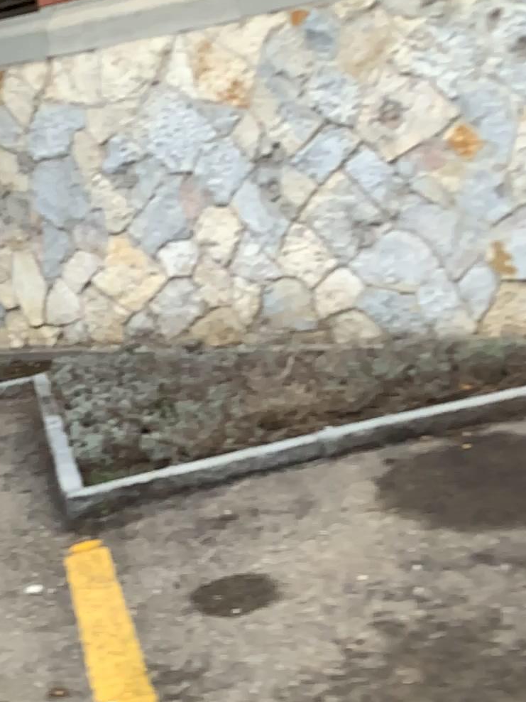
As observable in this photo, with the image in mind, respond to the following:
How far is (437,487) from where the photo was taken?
3.86 meters

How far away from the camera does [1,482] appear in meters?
4.71

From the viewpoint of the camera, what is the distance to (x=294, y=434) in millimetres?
4594

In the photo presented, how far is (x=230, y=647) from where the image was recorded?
9.81 ft

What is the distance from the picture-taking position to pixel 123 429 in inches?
179

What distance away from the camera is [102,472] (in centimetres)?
444

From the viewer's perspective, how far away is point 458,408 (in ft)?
15.0

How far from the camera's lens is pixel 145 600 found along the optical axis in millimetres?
3356

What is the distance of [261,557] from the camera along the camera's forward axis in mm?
3528
